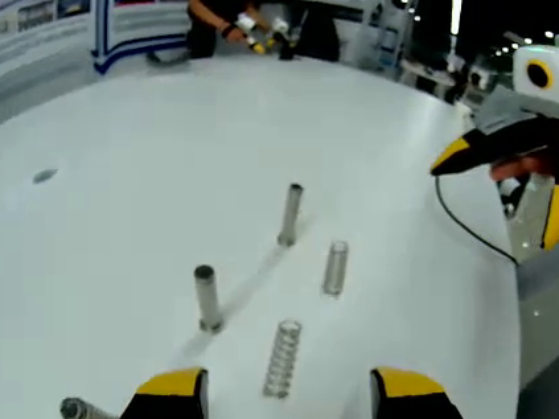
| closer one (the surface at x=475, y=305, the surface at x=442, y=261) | The surface at x=475, y=305 |
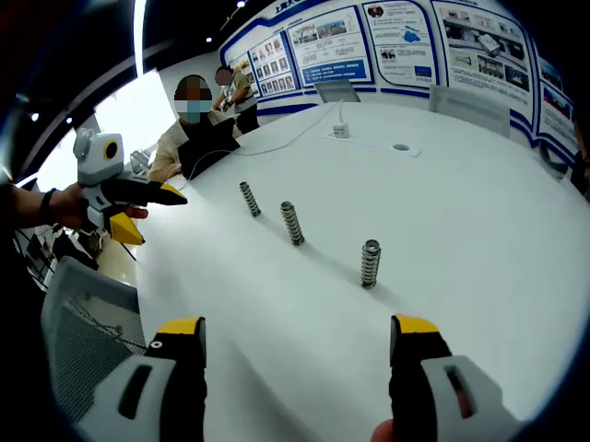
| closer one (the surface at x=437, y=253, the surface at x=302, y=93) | The surface at x=437, y=253 |
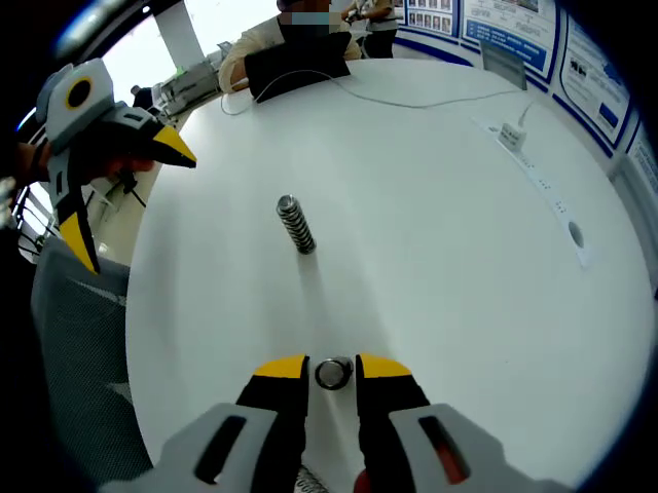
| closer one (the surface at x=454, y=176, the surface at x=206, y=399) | The surface at x=206, y=399 |
